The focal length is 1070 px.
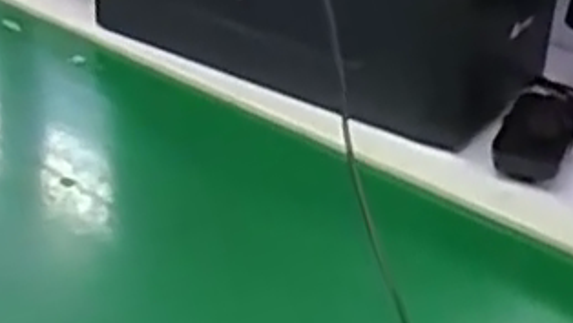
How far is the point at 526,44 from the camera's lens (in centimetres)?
90.2

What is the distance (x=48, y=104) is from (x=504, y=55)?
400 mm

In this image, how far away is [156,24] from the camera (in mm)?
954

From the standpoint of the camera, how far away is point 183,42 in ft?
3.060

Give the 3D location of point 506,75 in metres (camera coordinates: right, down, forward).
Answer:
(0.189, -0.074, 0.926)

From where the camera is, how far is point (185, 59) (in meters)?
0.931

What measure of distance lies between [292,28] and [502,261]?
0.869 feet

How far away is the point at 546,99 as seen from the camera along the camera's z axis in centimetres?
87.2

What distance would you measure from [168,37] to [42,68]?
0.128m

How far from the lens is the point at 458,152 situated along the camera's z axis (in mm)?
817

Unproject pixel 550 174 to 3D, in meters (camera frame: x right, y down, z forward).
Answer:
(0.192, 0.009, 0.793)

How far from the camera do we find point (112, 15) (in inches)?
39.42

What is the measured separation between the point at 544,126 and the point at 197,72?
0.292 meters

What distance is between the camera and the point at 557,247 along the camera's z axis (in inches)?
28.49

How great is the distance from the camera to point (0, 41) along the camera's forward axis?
3.404 feet

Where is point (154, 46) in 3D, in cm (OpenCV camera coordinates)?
(-11.9, -10.3, 95.6)

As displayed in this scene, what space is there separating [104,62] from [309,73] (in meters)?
0.209
